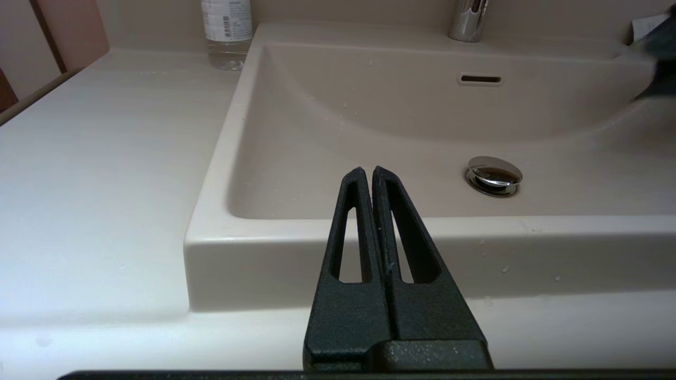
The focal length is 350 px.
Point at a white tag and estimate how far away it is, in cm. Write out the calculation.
Pixel: (224, 32)
Opposite edges: (204, 20), (251, 20)
Apparent size = 251 − 204 = 47 px
True size ≈ 6.2 cm
Depth = focal length × true size ÷ apparent size = 350 × 6.2 ÷ 47 = 46.2 cm
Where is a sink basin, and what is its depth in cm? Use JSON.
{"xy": [409, 101], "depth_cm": 48.6}
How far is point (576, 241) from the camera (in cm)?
19.6
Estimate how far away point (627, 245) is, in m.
0.202
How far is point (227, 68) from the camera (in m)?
0.488
